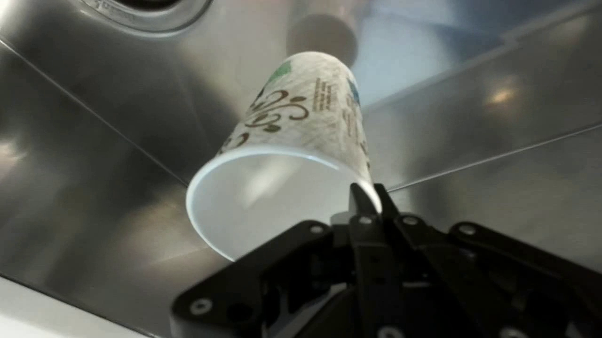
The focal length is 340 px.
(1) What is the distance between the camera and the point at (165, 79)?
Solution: ~11.2 inches
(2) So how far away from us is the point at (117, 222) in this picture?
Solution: ~12.0 inches
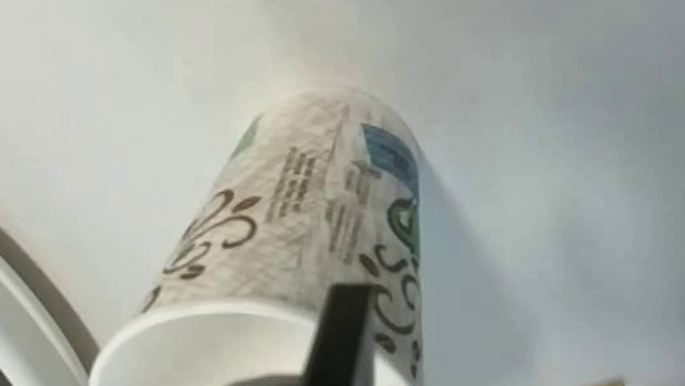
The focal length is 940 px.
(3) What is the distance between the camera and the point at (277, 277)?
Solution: ~9.2 inches
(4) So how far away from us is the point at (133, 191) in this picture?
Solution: ~14.2 inches
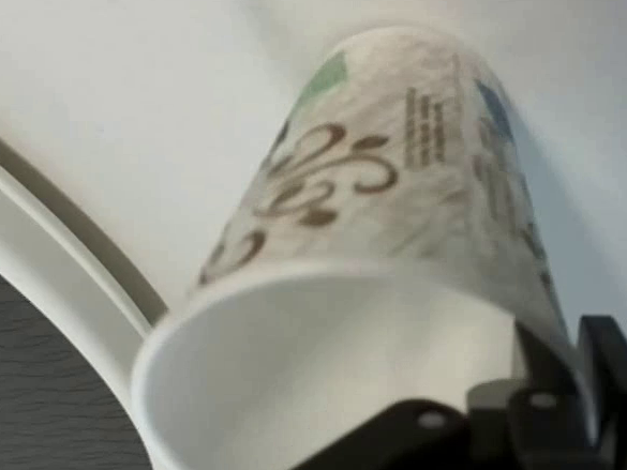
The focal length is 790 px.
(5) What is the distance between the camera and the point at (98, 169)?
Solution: ~11.7 inches
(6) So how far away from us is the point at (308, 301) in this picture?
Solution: ~8.3 inches
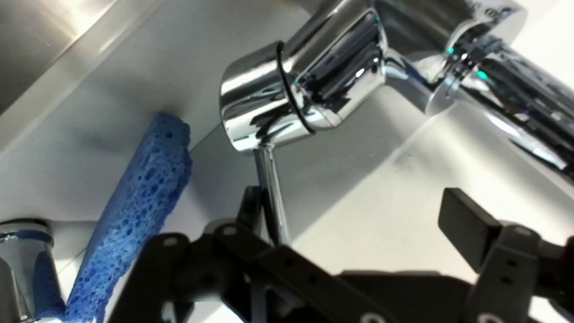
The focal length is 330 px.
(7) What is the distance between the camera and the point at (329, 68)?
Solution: ~5.8 inches
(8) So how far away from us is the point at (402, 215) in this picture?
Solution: ~8.6 inches
